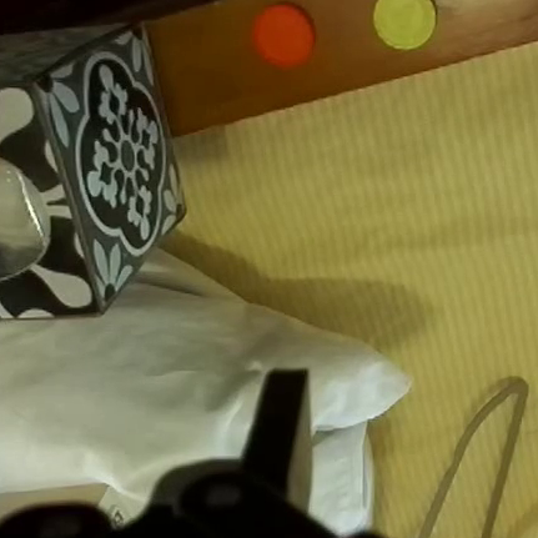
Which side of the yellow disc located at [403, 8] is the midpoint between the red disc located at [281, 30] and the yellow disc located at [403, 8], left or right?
left
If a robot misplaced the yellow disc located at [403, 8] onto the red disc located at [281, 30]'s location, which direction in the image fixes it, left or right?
right
